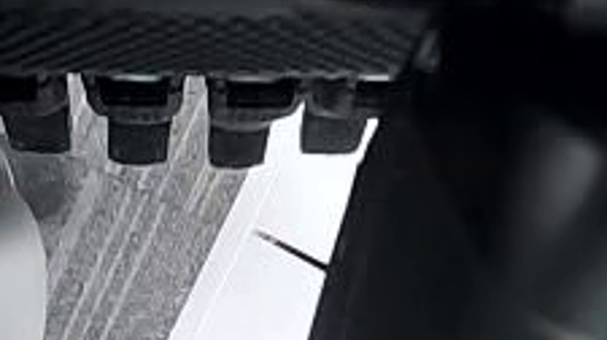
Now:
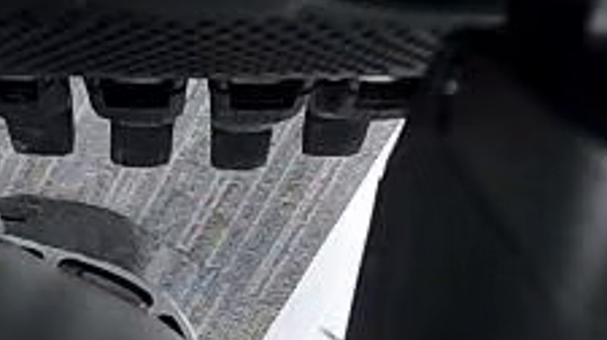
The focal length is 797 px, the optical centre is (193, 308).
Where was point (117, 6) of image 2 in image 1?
on the gripper
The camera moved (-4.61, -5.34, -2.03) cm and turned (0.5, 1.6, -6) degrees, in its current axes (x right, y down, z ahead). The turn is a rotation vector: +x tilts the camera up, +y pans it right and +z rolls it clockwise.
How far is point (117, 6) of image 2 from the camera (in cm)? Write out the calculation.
Match in image 1: it moves with the camera, so can't triangulate
Estimated depth ≈ 6.0 cm
